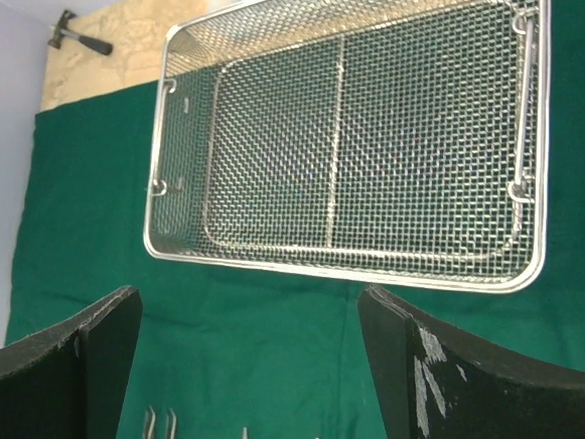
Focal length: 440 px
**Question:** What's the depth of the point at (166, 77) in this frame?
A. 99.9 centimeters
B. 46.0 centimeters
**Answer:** B

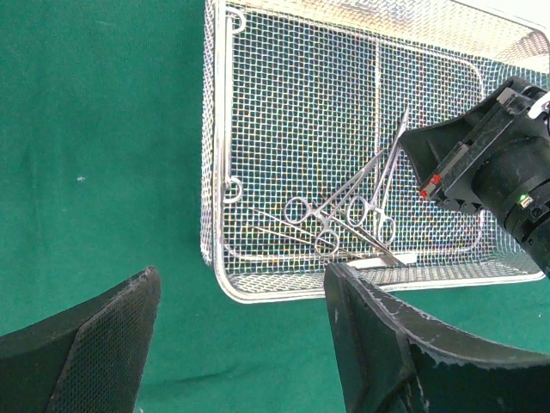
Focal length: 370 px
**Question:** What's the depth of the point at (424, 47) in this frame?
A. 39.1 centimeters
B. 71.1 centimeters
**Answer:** A

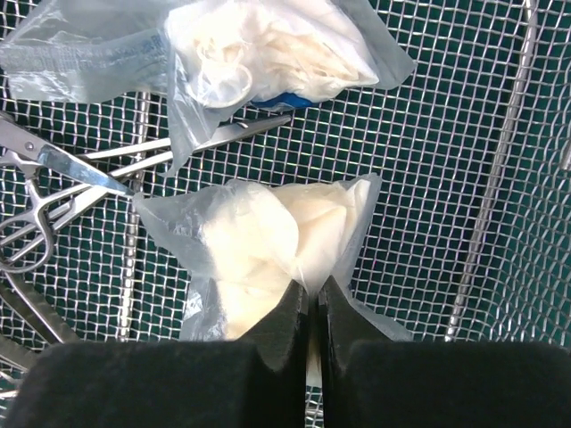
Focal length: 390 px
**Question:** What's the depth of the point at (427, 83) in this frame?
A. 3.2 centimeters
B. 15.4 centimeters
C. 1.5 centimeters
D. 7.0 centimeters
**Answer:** B

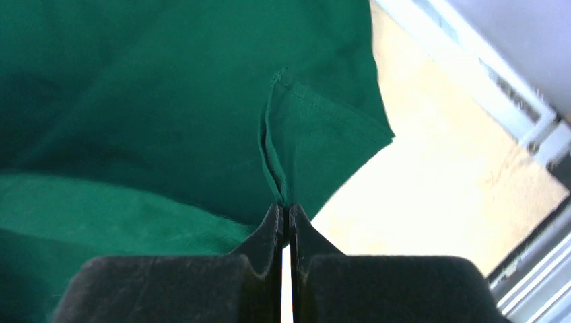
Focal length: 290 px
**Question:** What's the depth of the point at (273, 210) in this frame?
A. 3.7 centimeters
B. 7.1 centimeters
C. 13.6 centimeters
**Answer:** C

